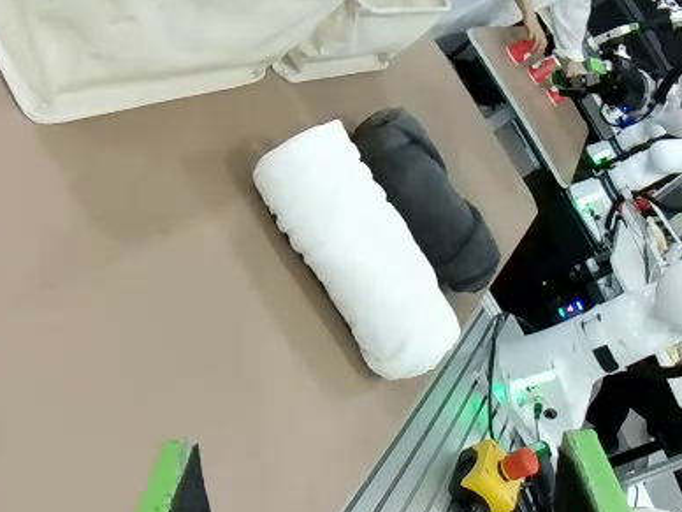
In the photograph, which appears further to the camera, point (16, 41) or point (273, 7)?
point (273, 7)

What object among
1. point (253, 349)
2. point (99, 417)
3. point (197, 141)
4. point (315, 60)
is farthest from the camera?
point (315, 60)

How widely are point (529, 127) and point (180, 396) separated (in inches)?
72.77

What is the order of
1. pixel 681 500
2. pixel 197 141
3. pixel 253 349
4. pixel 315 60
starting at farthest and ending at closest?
pixel 681 500 > pixel 315 60 > pixel 197 141 > pixel 253 349

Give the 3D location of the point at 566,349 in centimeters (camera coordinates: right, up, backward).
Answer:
(36.4, -14.9, -97.4)

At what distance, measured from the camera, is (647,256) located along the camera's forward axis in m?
2.532

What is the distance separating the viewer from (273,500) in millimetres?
382

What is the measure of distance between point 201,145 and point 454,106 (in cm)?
62.6

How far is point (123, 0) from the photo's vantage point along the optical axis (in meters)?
0.322

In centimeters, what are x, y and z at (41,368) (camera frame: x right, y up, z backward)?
(-15.8, -5.8, -30.6)

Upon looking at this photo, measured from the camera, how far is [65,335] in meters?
0.326

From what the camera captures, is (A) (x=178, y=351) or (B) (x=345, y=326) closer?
(A) (x=178, y=351)

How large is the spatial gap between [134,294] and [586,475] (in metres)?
0.314

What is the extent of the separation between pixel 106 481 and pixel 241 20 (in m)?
0.308

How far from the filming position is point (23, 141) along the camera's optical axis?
0.357 meters

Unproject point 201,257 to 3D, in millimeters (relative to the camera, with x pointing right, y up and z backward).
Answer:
(-97, -1, -434)

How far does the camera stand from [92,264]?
0.361 m

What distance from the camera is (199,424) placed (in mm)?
366

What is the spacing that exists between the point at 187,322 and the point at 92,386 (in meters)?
0.088

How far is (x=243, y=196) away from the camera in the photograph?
0.501 meters

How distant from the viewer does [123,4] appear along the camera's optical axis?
0.323 meters

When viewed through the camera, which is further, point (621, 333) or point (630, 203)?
point (630, 203)

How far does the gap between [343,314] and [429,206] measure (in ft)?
0.592
